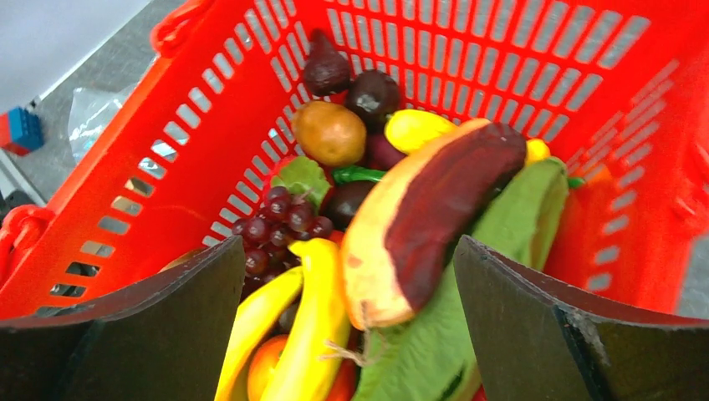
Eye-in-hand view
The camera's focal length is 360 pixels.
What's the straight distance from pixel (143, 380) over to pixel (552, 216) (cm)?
25.6 centimeters or so.
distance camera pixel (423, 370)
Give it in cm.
Close to 19.7 centimeters.
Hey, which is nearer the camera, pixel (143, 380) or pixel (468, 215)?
Pixel (143, 380) is closer.
